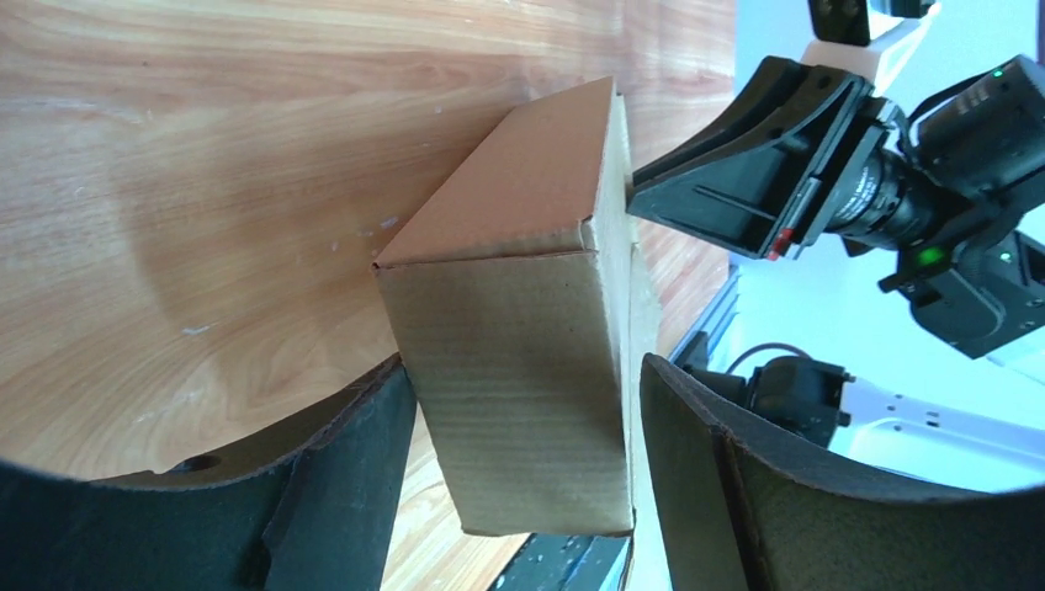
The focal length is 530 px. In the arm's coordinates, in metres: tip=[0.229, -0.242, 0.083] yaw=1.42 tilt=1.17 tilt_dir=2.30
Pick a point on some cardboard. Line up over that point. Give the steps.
Cardboard: at (502, 271)
Spot straight below the gripper: (343, 333)
Error right in the image ≈ -0.028 m, ignoring height (the point only appears right of the landing spot because of the viewpoint)
Error up in the image ≈ 0.027 m
Image right, in the arm's axes = (cos(yaw), sin(yaw)) = (cos(1.42), sin(1.42)) = (0.150, 0.989)
Image up, in the arm's axes = (-sin(yaw), cos(yaw)) = (-0.989, 0.150)
Move = error right × image right + error up × image up = -0.028 × (0.150, 0.989) + 0.027 × (-0.989, 0.150) = (-0.031, -0.024) m
Goal = tip + move = (0.229, -0.242) + (-0.031, -0.024) = (0.198, -0.266) m
Length of the move = √((-0.031)² + (-0.024)²) = 0.039 m
Lined up before the move (within 0.02 m)? 0.039 ≥ 0.02, so no
